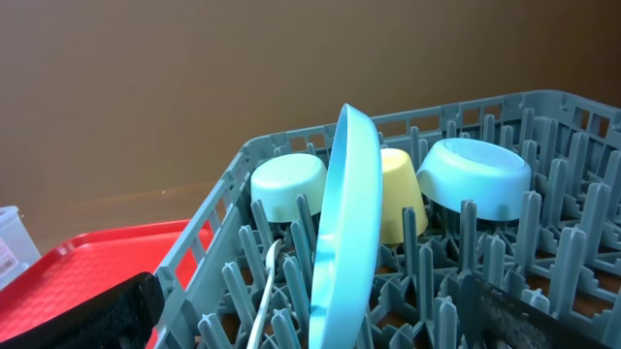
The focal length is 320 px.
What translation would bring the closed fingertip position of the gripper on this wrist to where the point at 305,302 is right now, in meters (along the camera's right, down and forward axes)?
(-0.002, 0.084, 0.194)

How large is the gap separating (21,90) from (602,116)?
965mm

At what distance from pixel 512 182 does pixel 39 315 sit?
0.566 m

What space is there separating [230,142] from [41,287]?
370 mm

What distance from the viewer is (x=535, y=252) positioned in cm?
30.1

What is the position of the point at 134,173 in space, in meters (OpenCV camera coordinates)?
(-0.376, -0.001, 0.681)

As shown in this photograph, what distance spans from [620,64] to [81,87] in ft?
3.180

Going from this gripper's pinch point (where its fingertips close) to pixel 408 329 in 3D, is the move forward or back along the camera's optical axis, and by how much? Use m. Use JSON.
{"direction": "forward", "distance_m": 0.164}

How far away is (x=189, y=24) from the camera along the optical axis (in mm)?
545

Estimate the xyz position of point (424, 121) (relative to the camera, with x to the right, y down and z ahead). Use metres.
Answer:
(0.193, -0.086, 0.516)

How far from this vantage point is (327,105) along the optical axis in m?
0.589

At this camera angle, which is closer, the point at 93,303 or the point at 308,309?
the point at 93,303

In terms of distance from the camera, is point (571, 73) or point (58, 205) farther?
point (58, 205)

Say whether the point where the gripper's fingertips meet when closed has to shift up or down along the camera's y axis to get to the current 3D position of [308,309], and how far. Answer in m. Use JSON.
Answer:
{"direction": "down", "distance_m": 0.092}

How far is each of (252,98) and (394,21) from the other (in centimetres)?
28.1

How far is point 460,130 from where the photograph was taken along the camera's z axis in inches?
20.03

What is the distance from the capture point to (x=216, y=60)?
22.37 inches

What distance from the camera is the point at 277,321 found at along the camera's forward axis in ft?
0.687

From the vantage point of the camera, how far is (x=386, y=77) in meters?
0.560

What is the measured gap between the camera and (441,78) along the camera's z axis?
1.818 feet

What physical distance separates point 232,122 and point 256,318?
1.390 ft

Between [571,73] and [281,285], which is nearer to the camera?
[281,285]

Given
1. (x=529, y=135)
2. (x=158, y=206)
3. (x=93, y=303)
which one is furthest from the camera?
(x=158, y=206)

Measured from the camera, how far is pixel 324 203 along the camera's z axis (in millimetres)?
320

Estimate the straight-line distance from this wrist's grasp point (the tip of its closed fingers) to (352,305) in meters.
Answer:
0.046

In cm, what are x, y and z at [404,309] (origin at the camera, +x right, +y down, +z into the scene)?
(8.8, 12.4, 28.5)

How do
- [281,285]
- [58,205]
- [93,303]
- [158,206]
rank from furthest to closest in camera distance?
[58,205] > [158,206] > [281,285] > [93,303]
